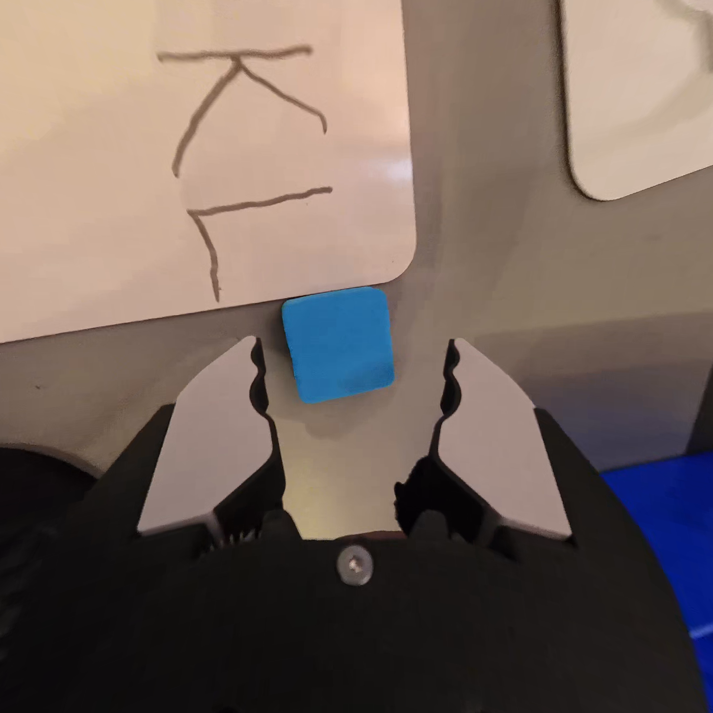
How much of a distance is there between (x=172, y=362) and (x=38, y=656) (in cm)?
12.2

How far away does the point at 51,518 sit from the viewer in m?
0.14

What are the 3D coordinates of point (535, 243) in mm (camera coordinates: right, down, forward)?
(102, -65, 171)

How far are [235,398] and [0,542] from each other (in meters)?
0.16

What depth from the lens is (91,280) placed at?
131 millimetres

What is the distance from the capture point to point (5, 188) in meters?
0.12

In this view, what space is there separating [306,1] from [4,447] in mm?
239

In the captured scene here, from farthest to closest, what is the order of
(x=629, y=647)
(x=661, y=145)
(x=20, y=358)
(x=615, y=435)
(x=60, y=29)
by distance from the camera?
(x=615, y=435) > (x=661, y=145) > (x=20, y=358) > (x=60, y=29) > (x=629, y=647)

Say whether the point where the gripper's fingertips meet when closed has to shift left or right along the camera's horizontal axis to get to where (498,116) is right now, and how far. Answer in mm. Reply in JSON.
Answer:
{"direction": "right", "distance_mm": 70}

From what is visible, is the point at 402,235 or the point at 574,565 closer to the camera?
the point at 574,565

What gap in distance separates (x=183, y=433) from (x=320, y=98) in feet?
0.47

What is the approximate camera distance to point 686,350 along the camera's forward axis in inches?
8.68

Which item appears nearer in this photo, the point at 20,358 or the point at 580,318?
the point at 20,358

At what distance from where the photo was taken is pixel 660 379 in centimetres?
22.4

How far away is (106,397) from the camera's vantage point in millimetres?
147

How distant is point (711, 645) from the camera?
280mm

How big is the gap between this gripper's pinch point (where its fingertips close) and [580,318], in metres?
0.15

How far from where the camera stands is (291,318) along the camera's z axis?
0.442ft

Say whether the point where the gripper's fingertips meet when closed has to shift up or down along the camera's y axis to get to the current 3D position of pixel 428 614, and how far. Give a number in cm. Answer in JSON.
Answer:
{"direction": "down", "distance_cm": 4.7}

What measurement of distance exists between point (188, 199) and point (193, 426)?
0.10 metres

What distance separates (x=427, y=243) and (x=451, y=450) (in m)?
0.12

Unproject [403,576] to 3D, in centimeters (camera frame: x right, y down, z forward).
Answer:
(0.8, 3.6, 4.8)

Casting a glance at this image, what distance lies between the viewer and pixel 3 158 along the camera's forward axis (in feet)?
0.37

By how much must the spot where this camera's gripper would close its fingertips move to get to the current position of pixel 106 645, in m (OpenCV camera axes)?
(-0.033, 0.048, -0.104)

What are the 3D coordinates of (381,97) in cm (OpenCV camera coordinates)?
(1.1, -11.6, 13.4)

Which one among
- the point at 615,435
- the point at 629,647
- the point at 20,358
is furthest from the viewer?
the point at 615,435
